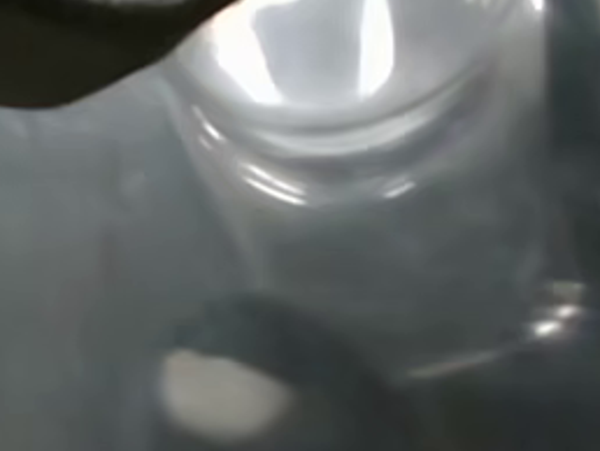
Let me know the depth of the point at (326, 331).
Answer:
169 millimeters from the camera.
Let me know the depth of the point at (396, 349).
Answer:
167 millimeters from the camera.
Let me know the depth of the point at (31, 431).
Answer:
168 millimeters from the camera.
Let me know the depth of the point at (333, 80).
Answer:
182 millimeters from the camera.
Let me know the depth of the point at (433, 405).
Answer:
164 millimeters from the camera.
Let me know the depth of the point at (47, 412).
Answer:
169 millimeters from the camera.
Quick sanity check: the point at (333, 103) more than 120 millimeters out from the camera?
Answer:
Yes
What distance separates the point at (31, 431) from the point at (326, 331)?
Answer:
About 38 millimeters apart.
